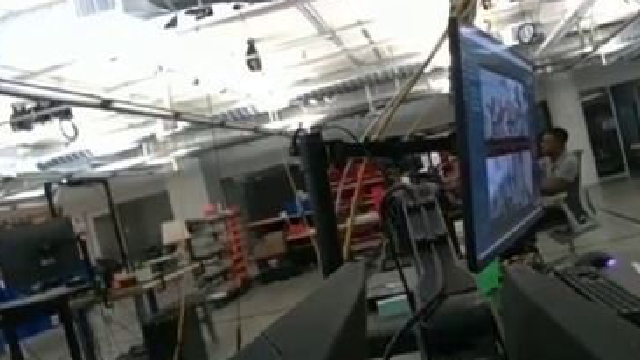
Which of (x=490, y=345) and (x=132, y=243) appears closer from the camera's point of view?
(x=490, y=345)

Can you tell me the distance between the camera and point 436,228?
0.589 m

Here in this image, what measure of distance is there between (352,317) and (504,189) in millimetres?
1065

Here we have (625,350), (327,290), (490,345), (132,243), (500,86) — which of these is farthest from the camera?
(132,243)

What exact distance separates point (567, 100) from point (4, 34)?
481.4 cm

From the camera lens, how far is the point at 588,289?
3.583 ft

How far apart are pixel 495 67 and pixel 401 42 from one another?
4659 millimetres

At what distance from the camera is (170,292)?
4.792 m

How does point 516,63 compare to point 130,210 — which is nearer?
point 516,63

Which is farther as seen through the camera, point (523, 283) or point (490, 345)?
point (490, 345)

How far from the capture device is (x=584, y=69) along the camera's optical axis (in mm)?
5421

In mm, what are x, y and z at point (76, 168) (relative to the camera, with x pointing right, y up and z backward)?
(-2276, 104, -5622)

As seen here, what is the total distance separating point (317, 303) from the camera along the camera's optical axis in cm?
8.6

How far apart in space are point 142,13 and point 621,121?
444.2cm

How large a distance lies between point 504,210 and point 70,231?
380.8 centimetres

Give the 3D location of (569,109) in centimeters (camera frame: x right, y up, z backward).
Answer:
(251.9, 71.7, -548.3)

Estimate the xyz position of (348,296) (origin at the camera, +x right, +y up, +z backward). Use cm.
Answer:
(0.5, -1.8, -8.8)

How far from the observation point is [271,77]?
18.308 ft

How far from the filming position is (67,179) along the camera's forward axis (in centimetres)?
556.3

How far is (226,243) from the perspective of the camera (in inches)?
224.29

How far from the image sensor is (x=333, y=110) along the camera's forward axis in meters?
5.744

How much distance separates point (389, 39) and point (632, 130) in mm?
2585

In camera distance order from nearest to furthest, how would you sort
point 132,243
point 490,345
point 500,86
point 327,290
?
point 327,290, point 490,345, point 500,86, point 132,243
